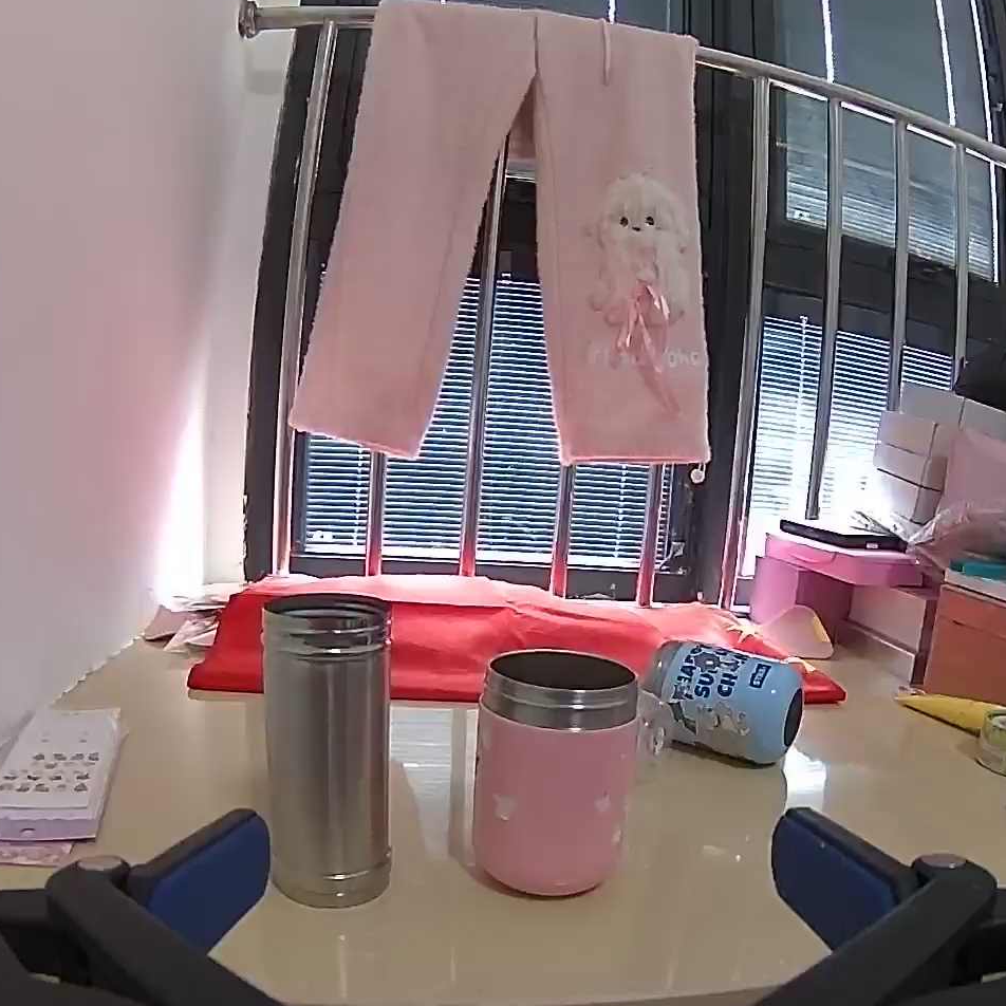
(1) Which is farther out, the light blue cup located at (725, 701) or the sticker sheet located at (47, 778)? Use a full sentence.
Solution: Of the light blue cup located at (725, 701) and the sticker sheet located at (47, 778), the more remote from the camera is the light blue cup.
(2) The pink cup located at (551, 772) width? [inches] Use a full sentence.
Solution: Width-wise, the pink cup located at (551, 772) comes in at 3.1 in.
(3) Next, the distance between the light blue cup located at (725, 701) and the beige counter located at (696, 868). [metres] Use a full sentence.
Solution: The direct distance between the light blue cup located at (725, 701) and the beige counter located at (696, 868) works out to 0.172 m.
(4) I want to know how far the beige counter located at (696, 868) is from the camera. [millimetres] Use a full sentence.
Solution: From the viewpoint of this photo, the beige counter located at (696, 868) is 433 mm away.
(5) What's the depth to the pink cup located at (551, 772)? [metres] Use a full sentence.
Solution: In this image, the depth of the pink cup located at (551, 772) is roughly 0.368 m.
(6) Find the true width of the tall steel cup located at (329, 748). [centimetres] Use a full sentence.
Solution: Measured across, the tall steel cup located at (329, 748) comes to 5.9 cm.
